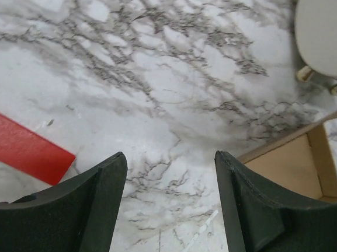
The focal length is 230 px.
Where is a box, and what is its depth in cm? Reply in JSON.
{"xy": [296, 165], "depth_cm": 37.0}
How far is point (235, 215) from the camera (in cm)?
9.2
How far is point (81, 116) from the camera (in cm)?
20.3
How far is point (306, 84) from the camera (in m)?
0.415
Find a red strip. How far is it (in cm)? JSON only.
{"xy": [28, 151], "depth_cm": 17.0}
